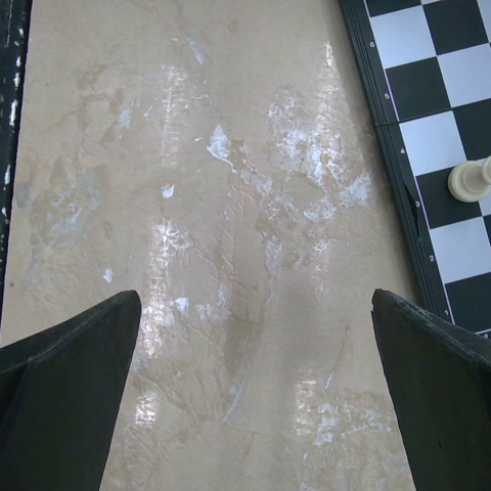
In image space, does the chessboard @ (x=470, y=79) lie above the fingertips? yes
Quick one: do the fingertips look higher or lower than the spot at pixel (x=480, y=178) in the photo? lower
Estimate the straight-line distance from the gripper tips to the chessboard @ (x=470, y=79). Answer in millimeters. 218
